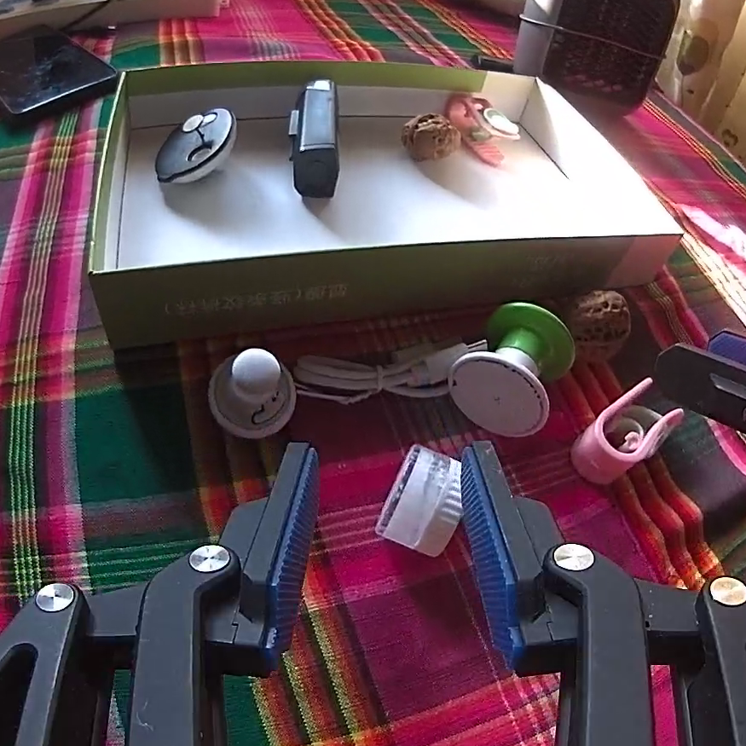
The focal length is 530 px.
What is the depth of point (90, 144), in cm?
22.4
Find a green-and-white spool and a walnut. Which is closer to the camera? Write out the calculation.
Green-and-white spool: at (513, 372), depth ≈ 14.7 cm
Walnut: at (430, 137), depth ≈ 24.2 cm
Depths: 14.7 < 24.2
Answer: green-and-white spool
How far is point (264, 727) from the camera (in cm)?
10.0
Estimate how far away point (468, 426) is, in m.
0.170
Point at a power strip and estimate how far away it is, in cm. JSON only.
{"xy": [79, 2], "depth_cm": 30.8}
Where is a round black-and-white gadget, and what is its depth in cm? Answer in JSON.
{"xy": [195, 146], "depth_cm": 20.6}
